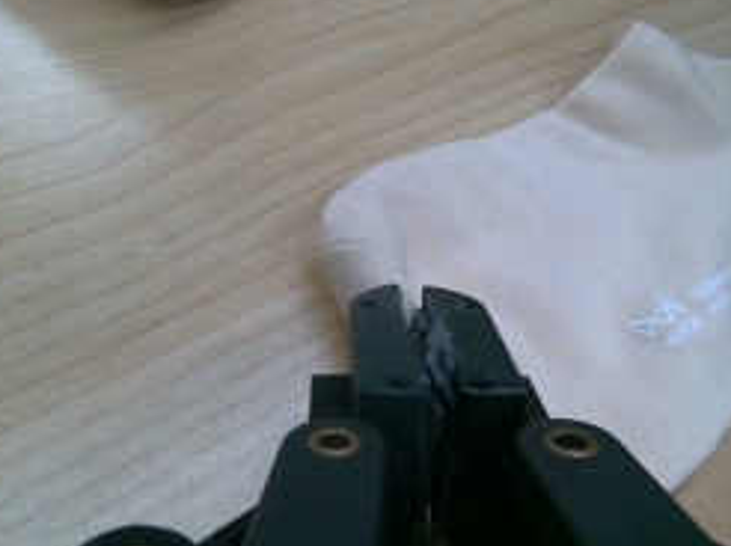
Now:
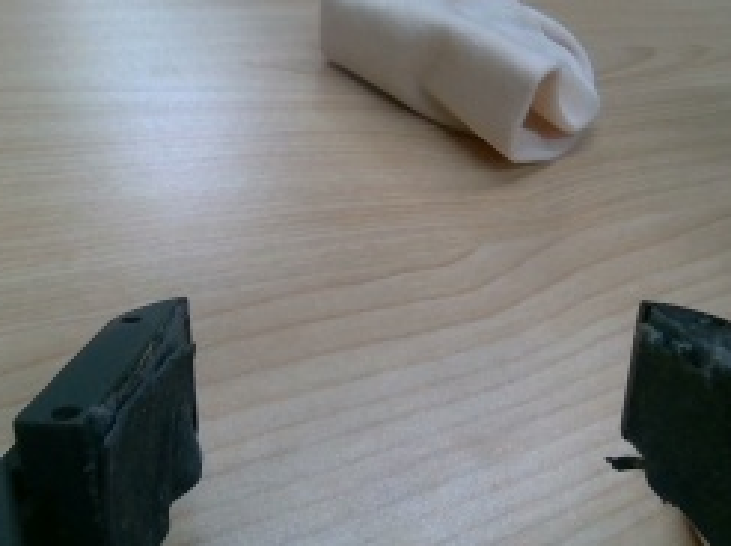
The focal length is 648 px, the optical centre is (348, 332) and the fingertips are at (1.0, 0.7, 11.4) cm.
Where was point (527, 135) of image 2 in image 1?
out of view
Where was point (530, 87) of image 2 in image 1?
out of view
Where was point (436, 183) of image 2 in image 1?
[79, 37]
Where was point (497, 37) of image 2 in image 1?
out of view
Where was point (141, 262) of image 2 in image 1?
out of view
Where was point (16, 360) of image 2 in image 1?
out of view
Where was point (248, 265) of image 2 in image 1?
out of view
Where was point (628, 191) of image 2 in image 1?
[345, 17]
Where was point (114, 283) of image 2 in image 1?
out of view
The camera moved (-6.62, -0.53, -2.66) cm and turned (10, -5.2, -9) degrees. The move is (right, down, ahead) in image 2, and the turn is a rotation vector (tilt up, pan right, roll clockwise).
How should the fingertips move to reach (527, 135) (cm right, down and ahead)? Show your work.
Same point in image 1: out of view, so can't triangulate
Depth by eye ≈ 20.1 cm
Right of the camera = (x − centre x) × depth / focal length = (527 − 348) × 20.1 / 648 = 5.6 cm
Down from the camera = (y − centre y) × depth / focal length = (135 − 332) × 20.1 / 648 = -6.1 cm
Offset = (right, down, depth) − fingertips = (5.6, -6.1, 20.1) − (1.0, 0.7, 11.4) = (4.6, -6.8, 8.7) cm
If I closed now, would that point be between the fingertips? no
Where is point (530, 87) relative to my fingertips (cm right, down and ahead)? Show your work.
Same point in image 1: out of view, so can't triangulate
Depth by eye ≈ 17.8 cm
Right of the camera = (x − centre x) × depth / focal length = (530 − 348) × 17.8 / 648 = 5.0 cm
Down from the camera = (y − centre y) × depth / focal length = (87 − 332) × 17.8 / 648 = -6.7 cm
Offset = (right, down, depth) − fingertips = (5.0, -6.7, 17.8) − (1.0, 0.7, 11.4) = (4.0, -7.4, 6.4) cm
If I closed now, would that point be between the fingertips? no
